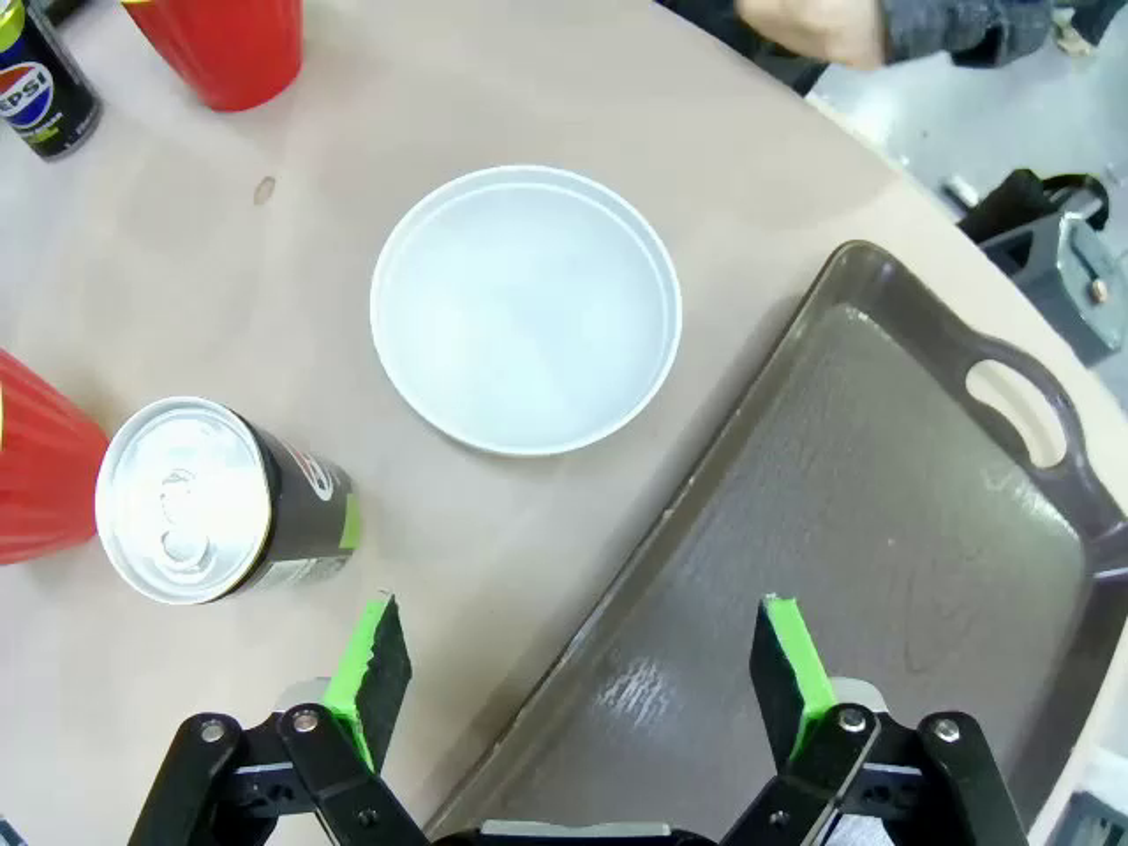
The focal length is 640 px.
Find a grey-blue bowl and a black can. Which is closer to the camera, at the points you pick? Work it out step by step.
Grey-blue bowl: at (526, 309), depth ≈ 27.6 cm
Black can: at (203, 503), depth ≈ 13.7 cm
Comparison: 13.7 < 27.6
Closer to the camera: black can
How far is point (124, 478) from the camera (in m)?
0.135
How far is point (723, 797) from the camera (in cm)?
24.4
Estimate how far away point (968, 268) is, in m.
0.316
